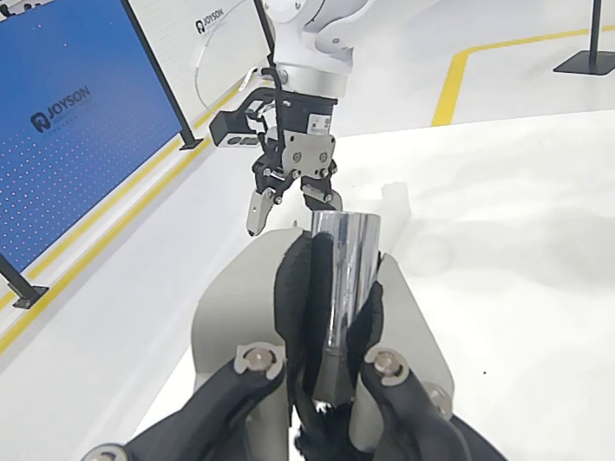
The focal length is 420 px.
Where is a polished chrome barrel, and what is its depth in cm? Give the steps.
Position in the image: (345, 240)
Edges: (346, 212), (346, 403)
Size in pixels = 403 - 212 = 191 px
Physical size: about 5.0 cm
Distance = focal length * physical size / size in pixels = 420 * 5.0 / 191 = 11.0 cm
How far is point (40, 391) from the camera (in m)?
1.445
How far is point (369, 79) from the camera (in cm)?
290.6
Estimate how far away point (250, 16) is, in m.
3.520
